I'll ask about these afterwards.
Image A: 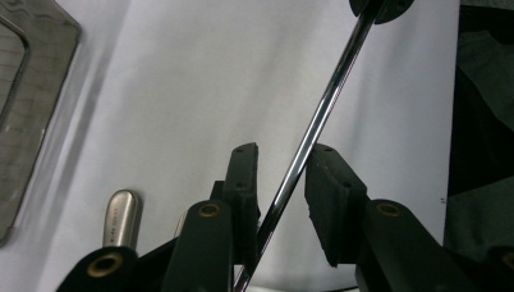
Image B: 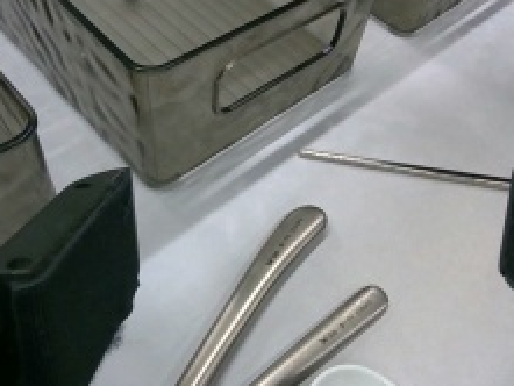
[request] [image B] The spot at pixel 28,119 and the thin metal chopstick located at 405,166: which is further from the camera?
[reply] the thin metal chopstick located at 405,166
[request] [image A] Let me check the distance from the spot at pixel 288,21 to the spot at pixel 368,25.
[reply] around 9.0 centimetres
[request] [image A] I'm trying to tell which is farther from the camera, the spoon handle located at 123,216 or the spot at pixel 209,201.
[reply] the spoon handle located at 123,216
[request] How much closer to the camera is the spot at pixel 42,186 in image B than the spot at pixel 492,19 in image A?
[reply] 6.1 centimetres
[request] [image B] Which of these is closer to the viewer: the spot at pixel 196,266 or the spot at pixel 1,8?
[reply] the spot at pixel 196,266
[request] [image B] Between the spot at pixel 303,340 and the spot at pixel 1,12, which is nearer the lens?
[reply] the spot at pixel 303,340
